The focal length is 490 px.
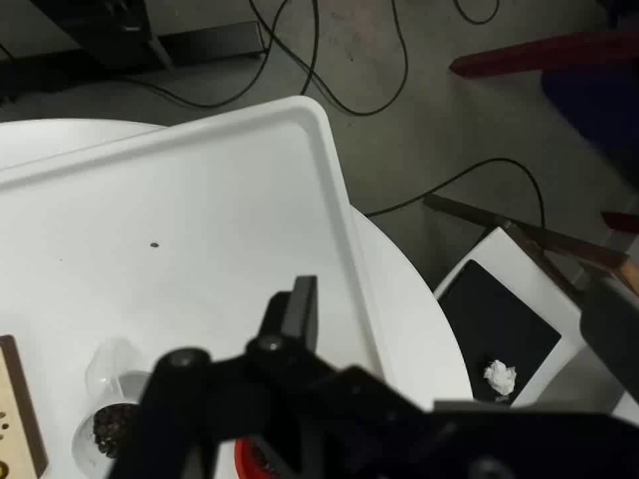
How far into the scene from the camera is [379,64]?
1.41 m

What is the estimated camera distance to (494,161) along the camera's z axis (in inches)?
59.70

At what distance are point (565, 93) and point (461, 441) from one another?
5.231 ft

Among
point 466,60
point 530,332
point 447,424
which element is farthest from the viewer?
point 466,60

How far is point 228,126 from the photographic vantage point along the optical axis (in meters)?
0.51

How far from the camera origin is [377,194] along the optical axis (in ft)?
4.79

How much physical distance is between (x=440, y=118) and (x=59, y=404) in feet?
4.11

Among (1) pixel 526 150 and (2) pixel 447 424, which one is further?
(1) pixel 526 150

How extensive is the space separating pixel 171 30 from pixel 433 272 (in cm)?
100.7

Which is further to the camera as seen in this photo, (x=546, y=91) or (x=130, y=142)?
(x=546, y=91)

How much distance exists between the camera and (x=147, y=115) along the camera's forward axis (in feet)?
4.35

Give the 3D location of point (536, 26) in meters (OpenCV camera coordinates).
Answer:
(0.673, -0.659, 1.469)

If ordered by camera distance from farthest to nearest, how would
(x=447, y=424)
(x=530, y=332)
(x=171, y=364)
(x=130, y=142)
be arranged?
(x=530, y=332) > (x=130, y=142) > (x=171, y=364) > (x=447, y=424)

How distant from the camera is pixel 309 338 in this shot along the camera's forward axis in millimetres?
131

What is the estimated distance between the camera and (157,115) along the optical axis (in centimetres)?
133.1

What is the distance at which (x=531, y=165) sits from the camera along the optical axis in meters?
1.54

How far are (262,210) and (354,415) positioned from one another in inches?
18.11

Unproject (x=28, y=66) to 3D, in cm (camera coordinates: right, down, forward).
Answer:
(-69.0, -41.3, 122.1)

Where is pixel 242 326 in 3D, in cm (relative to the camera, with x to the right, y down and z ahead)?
(-8.5, 9.8, 55.3)

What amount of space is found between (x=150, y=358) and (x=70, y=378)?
3.08 inches

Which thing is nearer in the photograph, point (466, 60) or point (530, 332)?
point (530, 332)

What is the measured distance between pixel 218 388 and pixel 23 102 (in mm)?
1421

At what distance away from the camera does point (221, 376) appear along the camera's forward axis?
112mm
